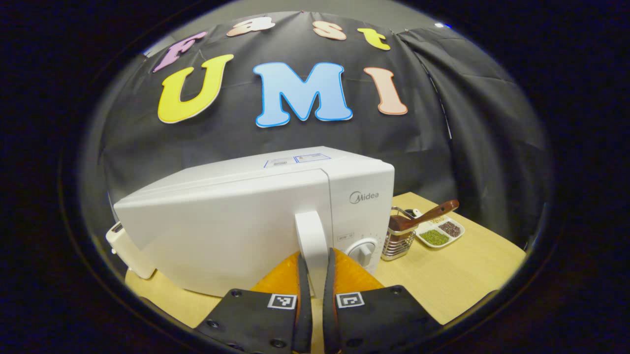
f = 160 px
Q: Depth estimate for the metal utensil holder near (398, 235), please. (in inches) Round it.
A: 11
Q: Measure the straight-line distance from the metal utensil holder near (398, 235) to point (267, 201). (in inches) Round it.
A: 11
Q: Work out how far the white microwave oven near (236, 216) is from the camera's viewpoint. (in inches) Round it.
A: 5
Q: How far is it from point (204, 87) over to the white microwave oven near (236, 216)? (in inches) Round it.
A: 23
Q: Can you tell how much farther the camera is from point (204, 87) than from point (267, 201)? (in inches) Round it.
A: 9
